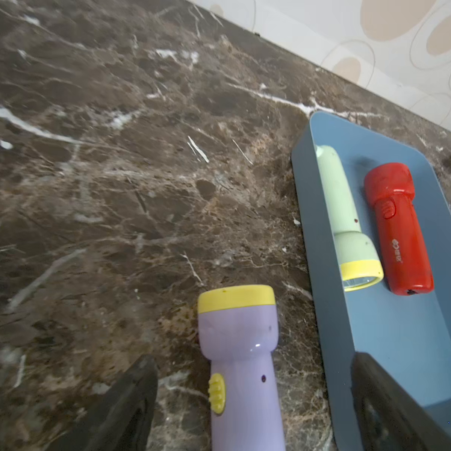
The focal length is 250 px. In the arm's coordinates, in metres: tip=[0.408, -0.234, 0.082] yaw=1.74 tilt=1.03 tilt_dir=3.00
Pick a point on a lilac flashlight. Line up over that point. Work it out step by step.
Lilac flashlight: at (237, 311)
Spot straight below the gripper: (216, 368)
Error right in the picture ≈ 0.004 m
Error up in the picture ≈ 0.025 m
Picture right, in the arm's axes = (cos(yaw), sin(yaw)) = (cos(1.74), sin(1.74)) = (-0.168, 0.986)
Picture up, in the arm's axes = (-sin(yaw), cos(yaw)) = (-0.986, -0.168)
Move = error right · picture right + error up · picture up = 0.004 · (-0.168, 0.986) + 0.025 · (-0.986, -0.168) = (-0.025, 0.000) m
Goal = tip + move = (0.408, -0.234) + (-0.025, 0.000) = (0.383, -0.234) m
Distance to move = √((-0.025)² + 0.000²) = 0.025 m
Lined up already (within 0.02 m)? 0.025 ≥ 0.02, so no
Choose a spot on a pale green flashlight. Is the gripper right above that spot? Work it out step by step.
Pale green flashlight: at (360, 265)
Spot straight below the gripper: (216, 368)
Error right in the picture ≈ 0.095 m
Error up in the picture ≈ 0.060 m
Picture right, in the arm's axes = (cos(yaw), sin(yaw)) = (cos(1.74), sin(1.74)) = (-0.168, 0.986)
Picture up, in the arm's axes = (-sin(yaw), cos(yaw)) = (-0.986, -0.168)
Move = error right · picture right + error up · picture up = 0.095 · (-0.168, 0.986) + 0.060 · (-0.986, -0.168) = (-0.075, 0.084) m
Goal = tip + move = (0.408, -0.234) + (-0.075, 0.084) = (0.333, -0.150) m
Distance to move = √((-0.075)² + 0.084²) = 0.113 m
Lined up (within 0.02 m)? 0.113 ≥ 0.02, so no
